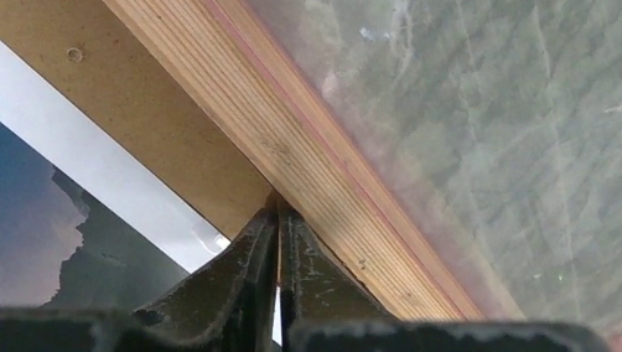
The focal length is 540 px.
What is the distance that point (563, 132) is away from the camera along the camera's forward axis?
159mm

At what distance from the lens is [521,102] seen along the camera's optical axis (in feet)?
0.50

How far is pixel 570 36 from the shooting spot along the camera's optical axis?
0.470 ft

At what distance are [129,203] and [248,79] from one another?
0.165 feet

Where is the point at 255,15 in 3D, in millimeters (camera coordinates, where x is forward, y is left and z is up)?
(125, 13, 38)

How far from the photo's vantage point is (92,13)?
117 millimetres

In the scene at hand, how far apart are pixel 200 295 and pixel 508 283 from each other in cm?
13.7

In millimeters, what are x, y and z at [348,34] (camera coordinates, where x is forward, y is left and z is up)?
(133, -9, 36)

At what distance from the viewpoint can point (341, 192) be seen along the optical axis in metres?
0.14

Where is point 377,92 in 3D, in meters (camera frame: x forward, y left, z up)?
(0.143, -0.018, 0.022)

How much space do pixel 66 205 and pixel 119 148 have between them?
2.3cm

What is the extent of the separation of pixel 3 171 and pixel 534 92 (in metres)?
0.14

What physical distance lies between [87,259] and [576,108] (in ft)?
0.48

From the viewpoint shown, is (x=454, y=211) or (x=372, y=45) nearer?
(x=372, y=45)

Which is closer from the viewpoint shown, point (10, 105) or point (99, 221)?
point (10, 105)

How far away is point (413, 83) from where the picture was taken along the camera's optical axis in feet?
0.47

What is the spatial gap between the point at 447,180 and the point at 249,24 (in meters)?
0.08

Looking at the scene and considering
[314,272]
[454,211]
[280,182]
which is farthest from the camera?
[454,211]

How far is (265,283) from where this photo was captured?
0.354ft

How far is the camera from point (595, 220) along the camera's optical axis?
7.11 inches

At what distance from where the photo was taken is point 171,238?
15.2 centimetres

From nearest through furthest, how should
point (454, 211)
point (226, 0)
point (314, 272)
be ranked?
1. point (314, 272)
2. point (226, 0)
3. point (454, 211)

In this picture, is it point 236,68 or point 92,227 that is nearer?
point 236,68
